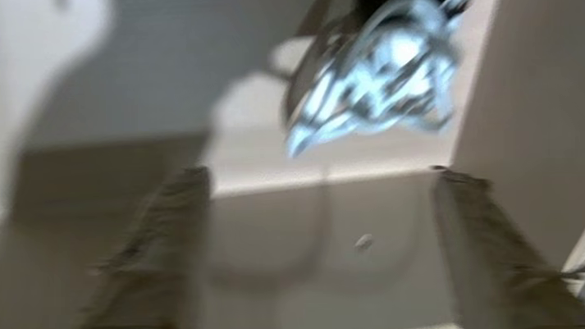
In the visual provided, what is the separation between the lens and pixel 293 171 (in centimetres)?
34.1

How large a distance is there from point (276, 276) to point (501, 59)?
17.4 centimetres

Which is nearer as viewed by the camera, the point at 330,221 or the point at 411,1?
the point at 411,1

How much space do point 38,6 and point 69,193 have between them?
111 millimetres

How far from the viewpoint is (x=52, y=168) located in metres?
0.301

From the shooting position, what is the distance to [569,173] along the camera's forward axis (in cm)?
25.9

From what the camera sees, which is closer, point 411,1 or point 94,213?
point 411,1

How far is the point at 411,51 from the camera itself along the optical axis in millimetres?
234

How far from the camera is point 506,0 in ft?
0.953

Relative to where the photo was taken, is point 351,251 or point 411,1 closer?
point 411,1

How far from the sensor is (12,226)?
0.311 meters

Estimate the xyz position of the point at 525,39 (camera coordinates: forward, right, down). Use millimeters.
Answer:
(281, 120, -63)

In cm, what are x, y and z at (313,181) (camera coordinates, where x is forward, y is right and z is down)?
(35.0, 1.3, 1.2)

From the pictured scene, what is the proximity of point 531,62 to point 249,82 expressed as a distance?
5.78 inches

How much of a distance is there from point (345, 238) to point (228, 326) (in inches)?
3.55

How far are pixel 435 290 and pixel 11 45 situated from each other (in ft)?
0.845

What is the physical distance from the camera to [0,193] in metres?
0.303

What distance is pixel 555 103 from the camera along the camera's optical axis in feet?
0.869

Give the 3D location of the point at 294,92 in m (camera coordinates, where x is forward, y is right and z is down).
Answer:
(0.290, 0.001, -0.038)

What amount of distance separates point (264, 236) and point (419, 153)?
121 millimetres

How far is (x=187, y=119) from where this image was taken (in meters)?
0.301
